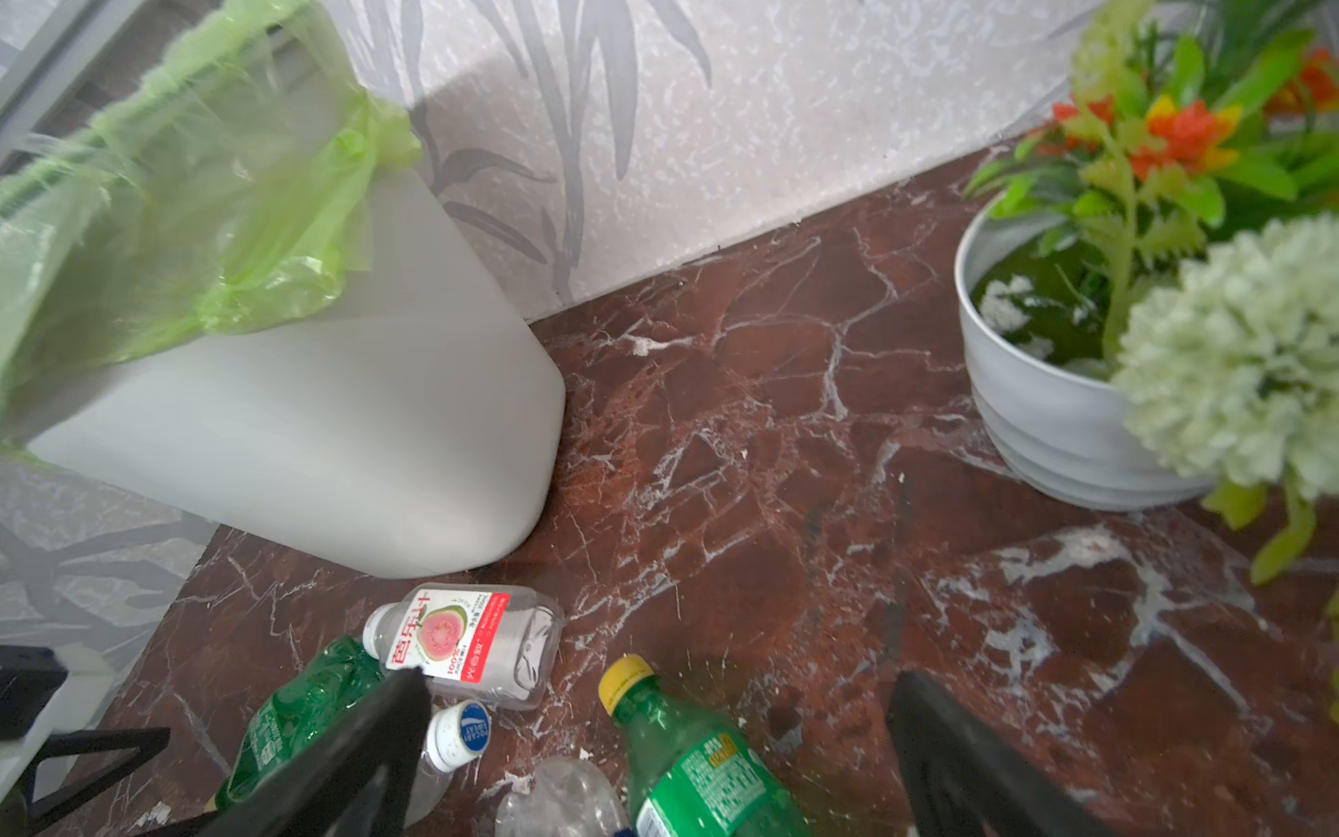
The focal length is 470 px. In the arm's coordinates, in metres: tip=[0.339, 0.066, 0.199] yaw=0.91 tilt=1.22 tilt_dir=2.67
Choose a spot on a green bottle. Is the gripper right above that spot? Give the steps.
Green bottle: at (704, 789)
Spot straight below the gripper: (822, 782)
Error right in the image ≈ -0.038 m
Error up in the image ≈ -0.004 m
Image right, in the arm's axes = (cos(yaw), sin(yaw)) = (cos(0.91), sin(0.91)) = (0.614, 0.790)
Image up, in the arm's axes = (-sin(yaw), cos(yaw)) = (-0.790, 0.614)
Move = error right * image right + error up * image up = -0.038 * (0.614, 0.790) + (-0.004) * (-0.790, 0.614) = (-0.020, -0.032) m
Target = tip + move = (0.339, 0.066) + (-0.020, -0.032) = (0.319, 0.034) m
Distance to move = sqrt((-0.020)^2 + (-0.032)^2) = 0.038 m
Lined up (within 0.02 m)? 0.038 >= 0.02, so no
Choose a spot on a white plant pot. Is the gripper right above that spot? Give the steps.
White plant pot: at (1053, 413)
Spot straight below the gripper: (822, 782)
Error right in the image ≈ 0.126 m
Error up in the image ≈ 0.095 m
Image right, in the arm's axes = (cos(yaw), sin(yaw)) = (cos(0.91), sin(0.91)) = (0.614, 0.790)
Image up, in the arm's axes = (-sin(yaw), cos(yaw)) = (-0.790, 0.614)
Move = error right * image right + error up * image up = 0.126 * (0.614, 0.790) + 0.095 * (-0.790, 0.614) = (0.002, 0.158) m
Target = tip + move = (0.339, 0.066) + (0.002, 0.158) = (0.341, 0.224) m
Distance to move = sqrt(0.002^2 + 0.158^2) = 0.158 m
Lined up (within 0.02 m)? 0.158 >= 0.02, so no
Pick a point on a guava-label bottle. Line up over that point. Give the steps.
Guava-label bottle: at (476, 635)
Spot straight below the gripper: (822, 782)
Error right in the image ≈ -0.191 m
Error up in the image ≈ 0.077 m
Image right, in the arm's axes = (cos(yaw), sin(yaw)) = (cos(0.91), sin(0.91)) = (0.614, 0.790)
Image up, in the arm's axes = (-sin(yaw), cos(yaw)) = (-0.790, 0.614)
Move = error right * image right + error up * image up = -0.191 * (0.614, 0.790) + 0.077 * (-0.790, 0.614) = (-0.178, -0.104) m
Target = tip + move = (0.339, 0.066) + (-0.178, -0.104) = (0.161, -0.038) m
Distance to move = sqrt((-0.178)^2 + (-0.104)^2) = 0.206 m
Lined up to begin with (within 0.02 m)? 0.206 >= 0.02, so no
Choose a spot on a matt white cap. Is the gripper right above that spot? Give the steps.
Matt white cap: at (457, 727)
Spot straight below the gripper: (822, 782)
Error right in the image ≈ -0.192 m
Error up in the image ≈ 0.030 m
Image right, in the arm's axes = (cos(yaw), sin(yaw)) = (cos(0.91), sin(0.91)) = (0.614, 0.790)
Image up, in the arm's axes = (-sin(yaw), cos(yaw)) = (-0.790, 0.614)
Move = error right * image right + error up * image up = -0.192 * (0.614, 0.790) + 0.030 * (-0.790, 0.614) = (-0.142, -0.133) m
Target = tip + move = (0.339, 0.066) + (-0.142, -0.133) = (0.197, -0.067) m
Distance to move = sqrt((-0.142)^2 + (-0.133)^2) = 0.195 m
Lined up (within 0.02 m)? 0.195 >= 0.02, so no
